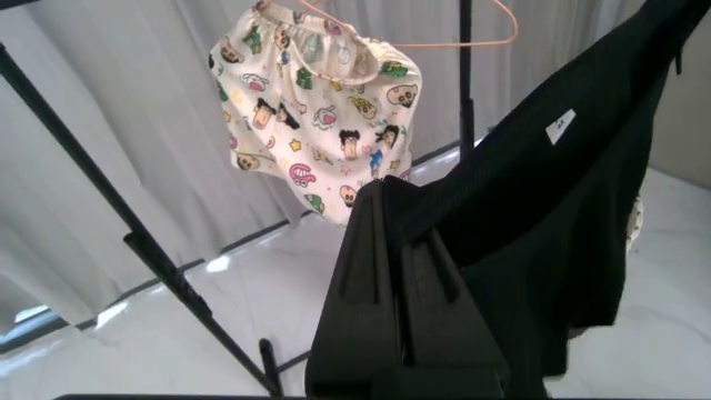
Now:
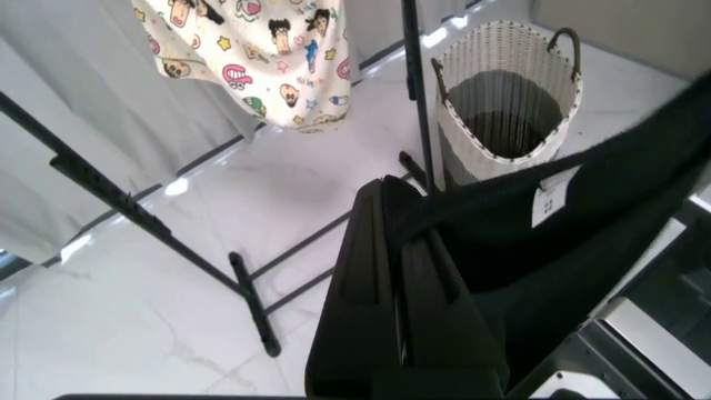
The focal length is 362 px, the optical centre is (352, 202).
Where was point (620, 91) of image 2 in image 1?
[677, 212]
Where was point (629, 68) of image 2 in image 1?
[685, 189]
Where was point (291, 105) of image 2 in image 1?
[349, 205]
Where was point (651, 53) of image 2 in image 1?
[708, 177]
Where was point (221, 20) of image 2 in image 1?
[297, 126]
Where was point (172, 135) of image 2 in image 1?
[224, 214]
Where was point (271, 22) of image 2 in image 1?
[342, 132]
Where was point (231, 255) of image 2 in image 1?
[262, 341]
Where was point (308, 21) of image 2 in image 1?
[377, 134]
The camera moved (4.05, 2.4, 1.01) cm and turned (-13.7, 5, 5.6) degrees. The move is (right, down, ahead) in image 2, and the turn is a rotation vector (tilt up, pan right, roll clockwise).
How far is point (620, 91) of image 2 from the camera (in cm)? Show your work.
In image 1: (677, 212)
Lens distortion: small
Corrected for the turn = (677, 212) rotated by (13.7, -5, -5.6) degrees = (628, 97)
Disparity in x = 628 - 620 = 8 px, too small to triangulate
Depth ≈ 137.1 cm
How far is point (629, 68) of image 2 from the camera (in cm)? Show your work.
In image 1: (685, 189)
Lens distortion: small
Corrected for the turn = (685, 189) rotated by (13.7, -5, -5.6) degrees = (638, 73)
Disparity in x = 638 - 629 = 9 px, too small to triangulate
Depth ≈ 142.7 cm
